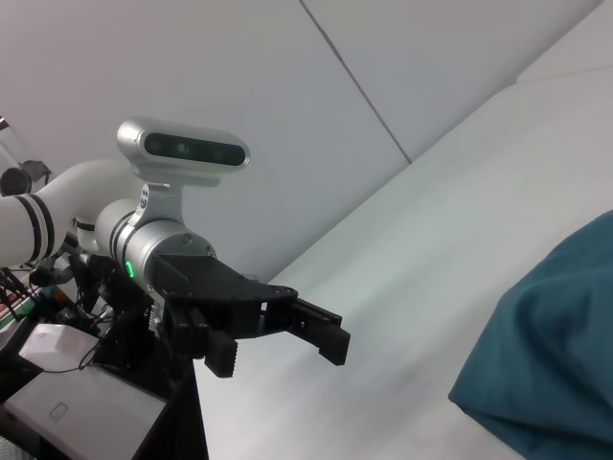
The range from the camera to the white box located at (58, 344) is 5.9 ft.
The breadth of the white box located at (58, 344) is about 0.5 ft.
